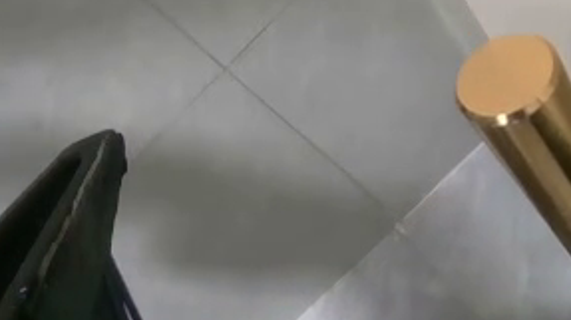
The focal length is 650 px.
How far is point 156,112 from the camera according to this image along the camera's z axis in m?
0.637

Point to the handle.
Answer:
[568, 152]

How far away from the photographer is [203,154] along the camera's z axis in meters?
0.692

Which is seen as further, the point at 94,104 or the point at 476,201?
the point at 476,201

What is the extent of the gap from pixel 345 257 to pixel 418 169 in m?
0.159

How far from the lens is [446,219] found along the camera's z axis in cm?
85.2

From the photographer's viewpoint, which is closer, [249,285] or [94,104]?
[94,104]

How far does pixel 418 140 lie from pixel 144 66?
359 mm

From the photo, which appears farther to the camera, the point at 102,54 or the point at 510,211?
the point at 510,211

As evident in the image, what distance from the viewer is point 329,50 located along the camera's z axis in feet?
2.208

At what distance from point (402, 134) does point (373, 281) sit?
0.222m

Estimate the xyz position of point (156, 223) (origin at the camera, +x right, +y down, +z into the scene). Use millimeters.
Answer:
(-142, 71, 733)

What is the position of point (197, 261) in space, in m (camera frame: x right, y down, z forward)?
(-0.103, 0.122, 0.789)

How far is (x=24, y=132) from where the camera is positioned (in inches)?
23.89

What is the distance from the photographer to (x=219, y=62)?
62.7 centimetres

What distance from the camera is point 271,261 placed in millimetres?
836

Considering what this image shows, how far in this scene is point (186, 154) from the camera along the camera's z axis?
68.3cm

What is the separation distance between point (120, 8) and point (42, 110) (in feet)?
0.397
